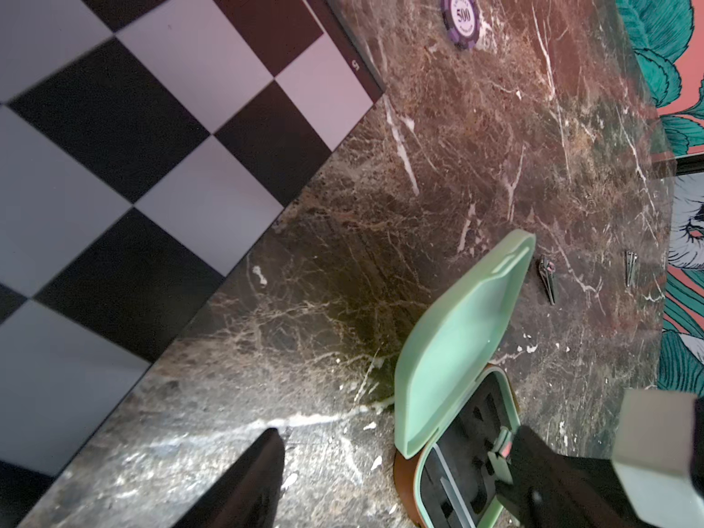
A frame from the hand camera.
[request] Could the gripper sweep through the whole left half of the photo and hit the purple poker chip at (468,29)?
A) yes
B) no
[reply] B
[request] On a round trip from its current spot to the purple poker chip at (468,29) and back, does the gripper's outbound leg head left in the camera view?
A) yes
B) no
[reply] B
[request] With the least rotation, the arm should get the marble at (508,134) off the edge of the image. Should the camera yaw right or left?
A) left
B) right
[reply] A
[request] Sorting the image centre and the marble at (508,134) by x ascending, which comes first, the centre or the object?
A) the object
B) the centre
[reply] B
